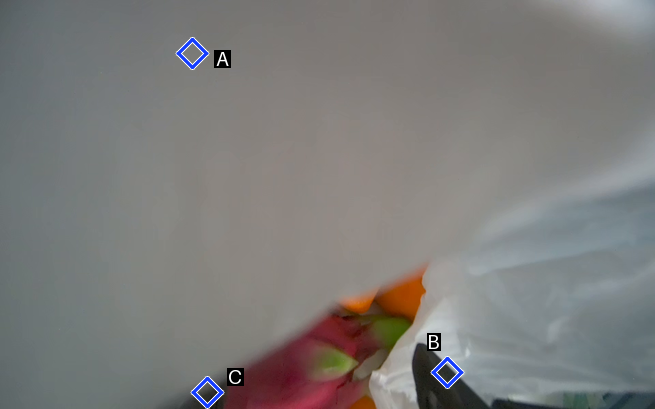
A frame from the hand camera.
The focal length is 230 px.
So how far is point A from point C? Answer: 9.4 inches
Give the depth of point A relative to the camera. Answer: 7.9 inches
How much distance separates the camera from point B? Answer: 3.0 inches
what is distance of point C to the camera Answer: 3.1 inches
